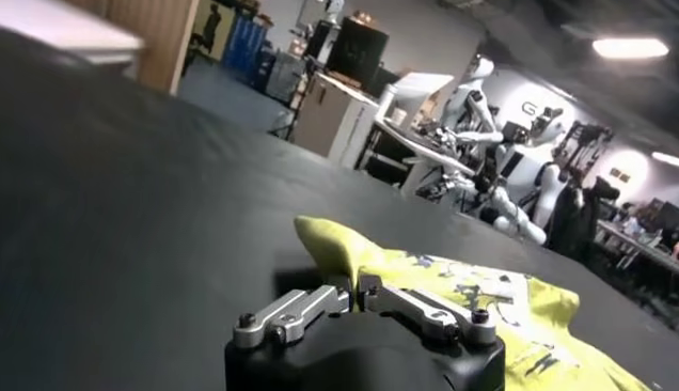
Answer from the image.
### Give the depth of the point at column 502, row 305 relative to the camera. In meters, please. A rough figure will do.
0.28m.

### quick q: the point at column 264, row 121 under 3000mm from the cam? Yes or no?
No.

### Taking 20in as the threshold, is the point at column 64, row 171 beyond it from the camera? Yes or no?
No.

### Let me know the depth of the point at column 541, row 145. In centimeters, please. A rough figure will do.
201cm.

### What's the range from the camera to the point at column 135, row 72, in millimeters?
1028mm.

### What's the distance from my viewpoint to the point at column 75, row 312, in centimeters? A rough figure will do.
17cm.

